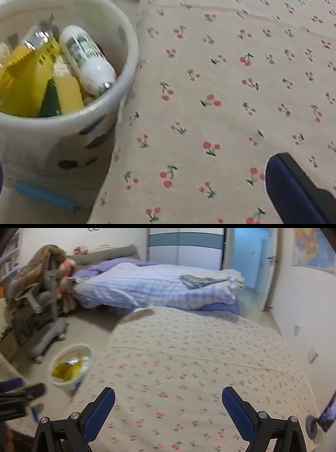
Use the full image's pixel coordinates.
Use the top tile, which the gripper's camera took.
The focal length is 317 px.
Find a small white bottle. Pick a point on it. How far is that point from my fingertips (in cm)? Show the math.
Where the fingertips would meet: pixel (133, 151), depth ≈ 13.1 cm
Small white bottle: pixel (87, 56), depth ≈ 33.7 cm
Ahead = object depth − fingertip depth = 33.7 − 13.1 = 20.6 cm
Right of the fingertips ≈ -4.9 cm
Down from the fingertips ≈ -4.8 cm
Straight-line distance = √(ahead² + right² + down²) = √(20.6² + (-4.9)² + (-4.8)²) = 21.7 cm
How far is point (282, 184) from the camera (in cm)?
9.2
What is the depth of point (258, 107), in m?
0.27
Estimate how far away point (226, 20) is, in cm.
33.5
